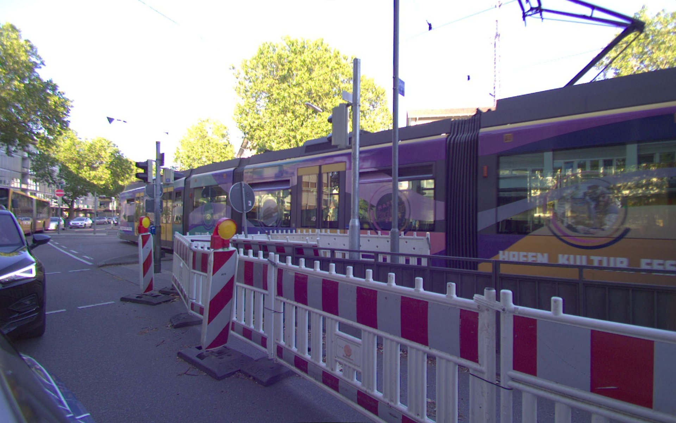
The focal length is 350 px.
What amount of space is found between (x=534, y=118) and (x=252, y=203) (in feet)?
17.3

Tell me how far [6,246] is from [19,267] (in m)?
0.97

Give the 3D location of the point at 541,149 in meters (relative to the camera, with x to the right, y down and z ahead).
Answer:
(3.14, -0.89, 5.27)

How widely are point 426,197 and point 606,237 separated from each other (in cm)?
266

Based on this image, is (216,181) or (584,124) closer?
(584,124)

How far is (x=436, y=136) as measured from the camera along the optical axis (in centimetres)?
650

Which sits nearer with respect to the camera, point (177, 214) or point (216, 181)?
point (216, 181)

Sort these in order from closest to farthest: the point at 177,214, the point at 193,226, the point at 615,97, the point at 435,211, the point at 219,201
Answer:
the point at 615,97 → the point at 435,211 → the point at 219,201 → the point at 193,226 → the point at 177,214

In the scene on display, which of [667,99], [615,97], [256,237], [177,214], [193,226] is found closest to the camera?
[667,99]

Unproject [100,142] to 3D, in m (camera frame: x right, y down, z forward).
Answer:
(-43.51, -12.30, 65.77)

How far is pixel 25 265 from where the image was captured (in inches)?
156

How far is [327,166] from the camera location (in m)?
7.99

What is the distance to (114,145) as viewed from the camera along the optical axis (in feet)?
241

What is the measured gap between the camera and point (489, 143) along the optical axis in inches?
226

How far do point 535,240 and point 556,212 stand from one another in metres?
0.49

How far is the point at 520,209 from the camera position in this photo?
17.6ft

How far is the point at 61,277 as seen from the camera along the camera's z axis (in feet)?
28.1

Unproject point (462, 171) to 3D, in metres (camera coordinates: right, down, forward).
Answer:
(2.21, -0.64, 5.99)

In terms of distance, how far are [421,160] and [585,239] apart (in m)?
2.79

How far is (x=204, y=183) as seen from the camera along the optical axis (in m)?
11.7

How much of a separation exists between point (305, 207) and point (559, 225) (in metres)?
5.21

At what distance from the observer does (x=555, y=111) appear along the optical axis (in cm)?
533

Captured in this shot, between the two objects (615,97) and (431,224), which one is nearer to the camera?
(615,97)
